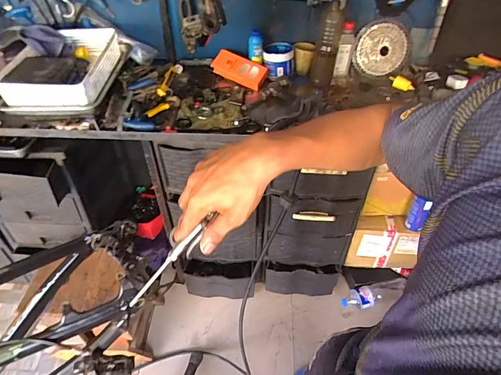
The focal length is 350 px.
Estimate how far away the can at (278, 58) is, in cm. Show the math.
Endpoints: (276, 42), (276, 78)
True span ~ 12.4 cm
Span in the image = 78 - 42 = 36 px
Depth = focal length * true span / span in the image = 350 * 12.4 / 36 = 120.6 cm
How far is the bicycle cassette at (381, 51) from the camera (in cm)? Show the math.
Endpoints: (353, 47), (411, 47)
True span ~ 19.3 cm
Span in the image = 411 - 353 = 58 px
Depth = focal length * true span / span in the image = 350 * 19.3 / 58 = 116.5 cm
